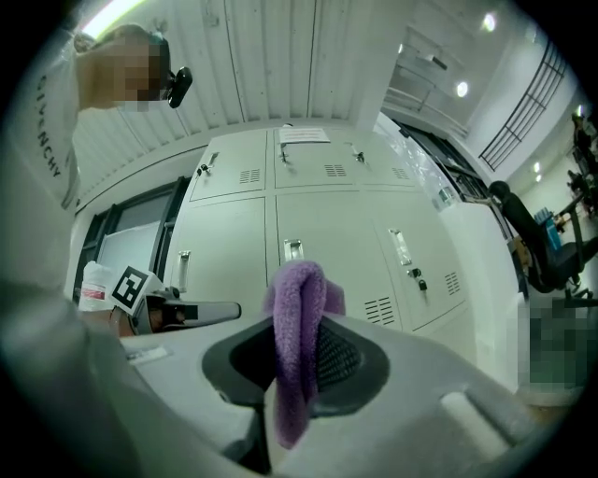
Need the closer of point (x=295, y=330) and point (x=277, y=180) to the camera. point (x=295, y=330)
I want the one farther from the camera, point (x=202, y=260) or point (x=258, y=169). point (x=258, y=169)
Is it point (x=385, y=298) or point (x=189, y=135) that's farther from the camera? point (x=189, y=135)
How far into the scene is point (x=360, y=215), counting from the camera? 38.1 cm
